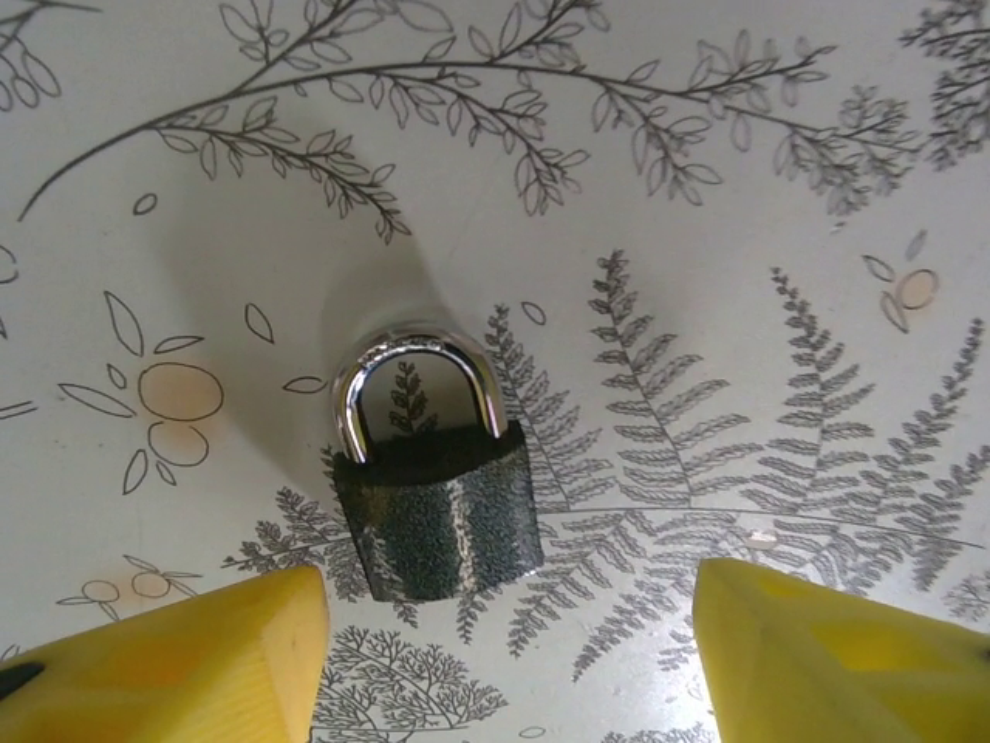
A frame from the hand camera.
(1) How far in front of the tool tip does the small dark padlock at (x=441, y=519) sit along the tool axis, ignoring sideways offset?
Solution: 0.7 cm
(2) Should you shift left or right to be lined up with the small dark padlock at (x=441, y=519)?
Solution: left
